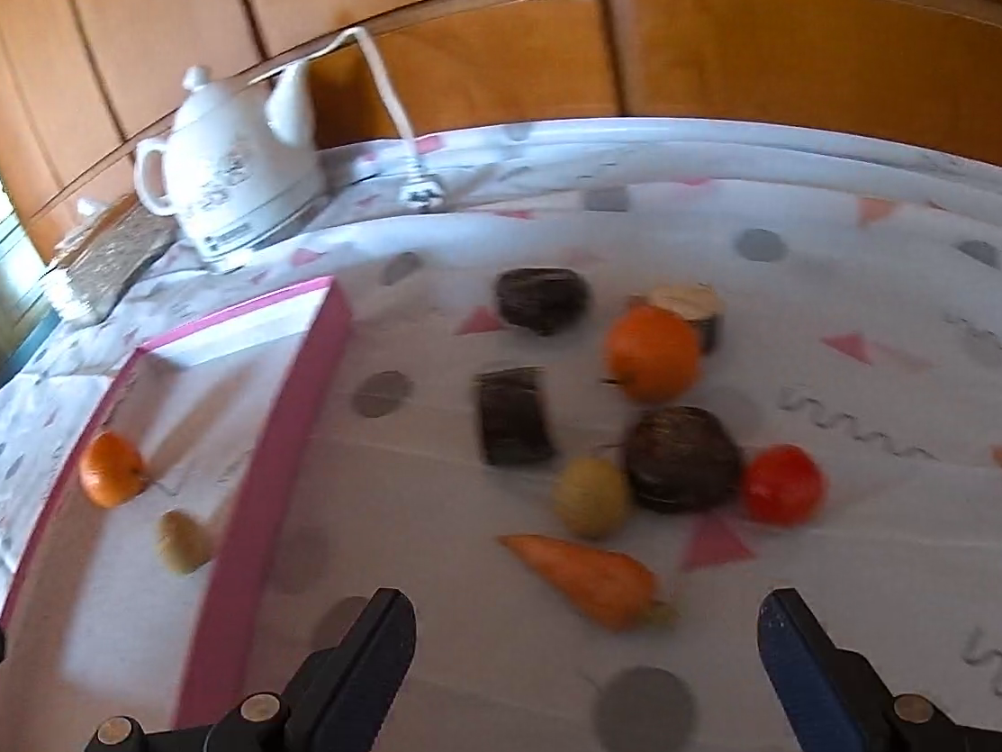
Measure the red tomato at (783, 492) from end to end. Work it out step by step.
Actual size ~ 2.8 cm
Endpoints: (779, 527), (790, 445)
Apparent size = sqrt((790 - 779)**2 + (527 - 445)**2) = 83 px
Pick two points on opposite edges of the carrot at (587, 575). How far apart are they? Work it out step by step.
Actual size ~ 2.1 cm
Endpoints: (566, 600), (610, 550)
Apparent size = sqrt((610 - 566)**2 + (600 - 550)**2) = 67 px
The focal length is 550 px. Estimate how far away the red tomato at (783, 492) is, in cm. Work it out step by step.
Depth = focal length * actual size / apparent size = 550 * 2.8 / 83 = 18.6 cm
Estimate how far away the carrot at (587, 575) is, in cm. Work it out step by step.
Depth = focal length * actual size / apparent size = 550 * 2.1 / 67 = 17.2 cm
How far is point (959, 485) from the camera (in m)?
0.181
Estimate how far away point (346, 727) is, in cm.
7.5
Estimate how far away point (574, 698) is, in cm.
15.5
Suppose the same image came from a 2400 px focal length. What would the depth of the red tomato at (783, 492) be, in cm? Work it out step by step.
Depth = focal length * actual size / apparent size = 2400 * 2.8 / 83 = 81.0 cm
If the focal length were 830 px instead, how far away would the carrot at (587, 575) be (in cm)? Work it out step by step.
Depth = focal length * actual size / apparent size = 830 * 2.1 / 67 = 26.0 cm
